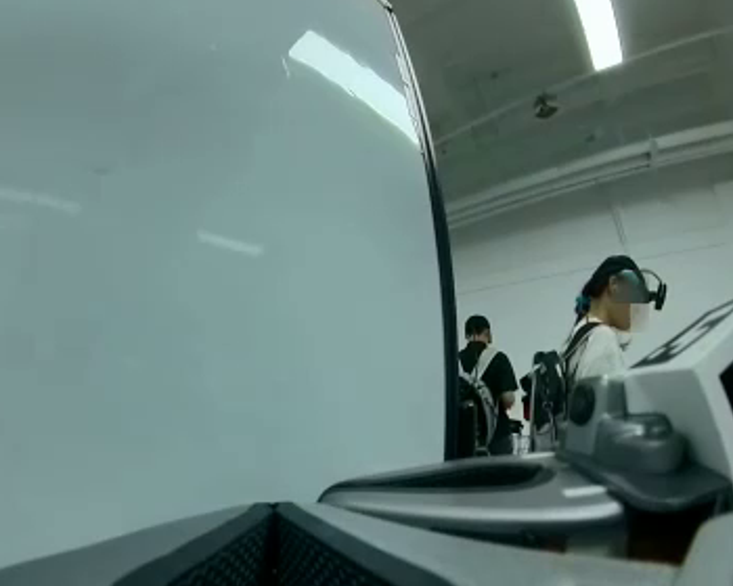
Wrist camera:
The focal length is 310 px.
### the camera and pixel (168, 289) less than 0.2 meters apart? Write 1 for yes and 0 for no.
1

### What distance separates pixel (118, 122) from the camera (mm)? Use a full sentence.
Measured from the camera, pixel (118, 122) is 103 millimeters away.

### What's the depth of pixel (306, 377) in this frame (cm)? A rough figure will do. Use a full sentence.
Pixel (306, 377) sits 16 centimeters from the camera.

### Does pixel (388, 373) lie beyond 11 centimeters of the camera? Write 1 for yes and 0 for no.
1

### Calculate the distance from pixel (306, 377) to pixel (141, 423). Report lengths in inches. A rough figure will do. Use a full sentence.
As the crow flies, pixel (306, 377) to pixel (141, 423) is 3 inches.

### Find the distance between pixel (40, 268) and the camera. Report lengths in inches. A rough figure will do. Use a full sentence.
In this image, the depth of pixel (40, 268) is roughly 3 inches.

